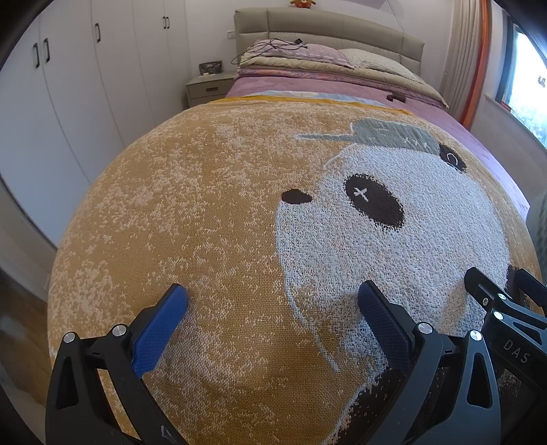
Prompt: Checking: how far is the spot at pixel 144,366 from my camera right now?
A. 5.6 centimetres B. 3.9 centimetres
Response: A. 5.6 centimetres

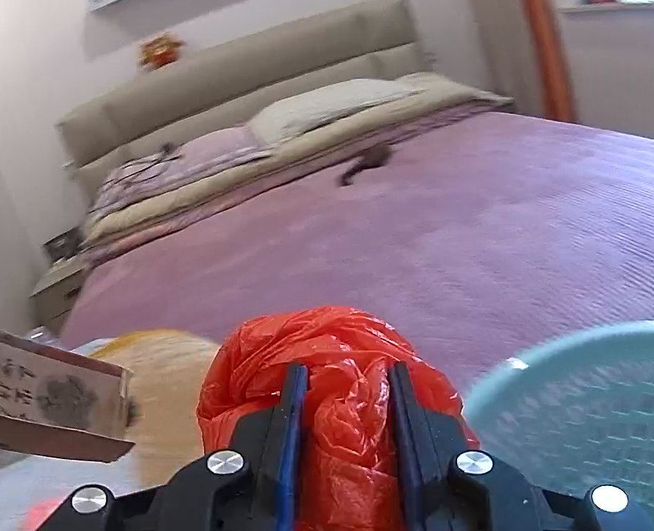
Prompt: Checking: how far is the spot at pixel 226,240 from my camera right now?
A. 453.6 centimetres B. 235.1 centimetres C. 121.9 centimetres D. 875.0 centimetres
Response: C. 121.9 centimetres

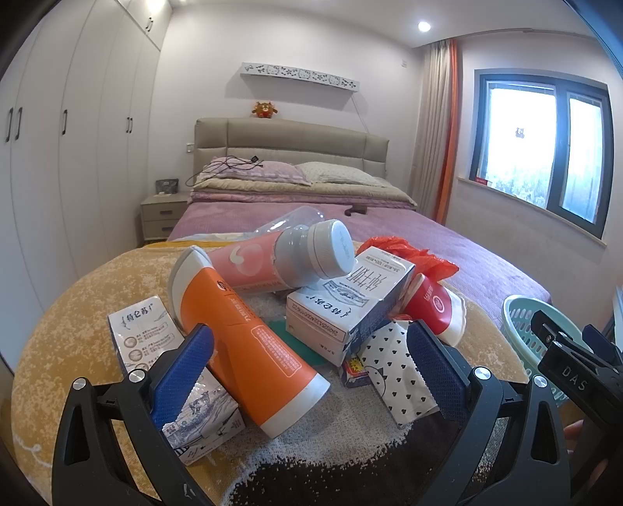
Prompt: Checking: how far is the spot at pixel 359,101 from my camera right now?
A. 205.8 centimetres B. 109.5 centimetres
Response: A. 205.8 centimetres

